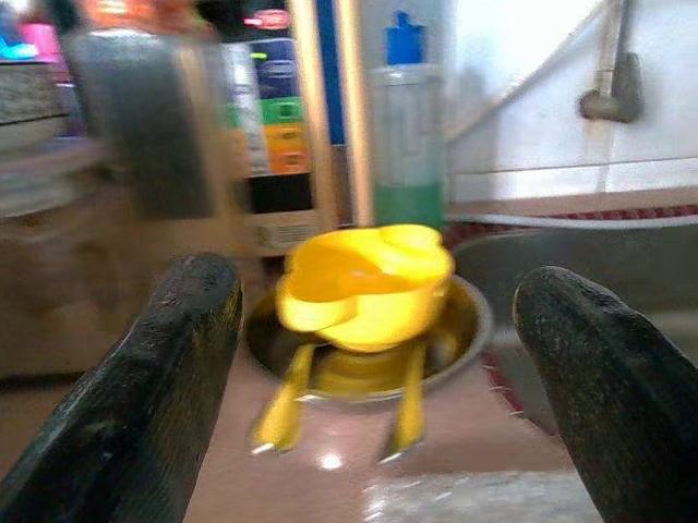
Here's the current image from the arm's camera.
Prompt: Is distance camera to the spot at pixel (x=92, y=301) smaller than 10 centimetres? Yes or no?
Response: No

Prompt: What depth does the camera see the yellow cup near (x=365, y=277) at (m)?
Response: About 0.346 metres

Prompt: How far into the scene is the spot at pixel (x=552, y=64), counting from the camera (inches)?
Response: About 19.8 inches

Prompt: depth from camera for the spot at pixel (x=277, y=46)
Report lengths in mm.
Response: About 324 millimetres

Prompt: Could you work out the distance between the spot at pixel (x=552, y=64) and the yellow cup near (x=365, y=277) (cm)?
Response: About 35.9 centimetres

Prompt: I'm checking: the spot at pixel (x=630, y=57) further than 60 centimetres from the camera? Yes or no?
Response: No

